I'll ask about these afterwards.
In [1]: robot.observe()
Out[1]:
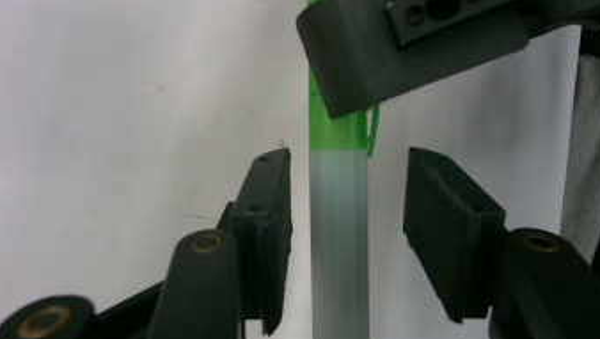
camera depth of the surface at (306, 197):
6.6 inches.
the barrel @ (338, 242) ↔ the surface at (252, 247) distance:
1.0 inches.
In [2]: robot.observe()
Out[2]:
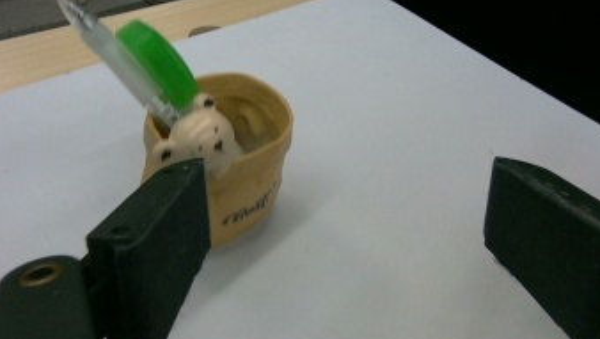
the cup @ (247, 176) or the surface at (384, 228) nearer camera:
The cup @ (247, 176).
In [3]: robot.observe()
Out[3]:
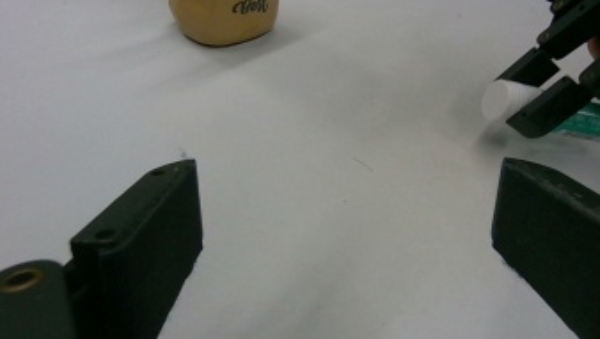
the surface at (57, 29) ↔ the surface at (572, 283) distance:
13.3 inches.
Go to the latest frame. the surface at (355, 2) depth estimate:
15.2 inches.
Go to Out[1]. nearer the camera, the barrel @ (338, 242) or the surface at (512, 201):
The barrel @ (338, 242).
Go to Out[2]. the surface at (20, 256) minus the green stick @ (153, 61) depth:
1.6 inches.
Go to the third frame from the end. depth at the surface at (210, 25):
7.0 inches.
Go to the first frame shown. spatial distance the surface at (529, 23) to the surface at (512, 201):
4.6 inches.
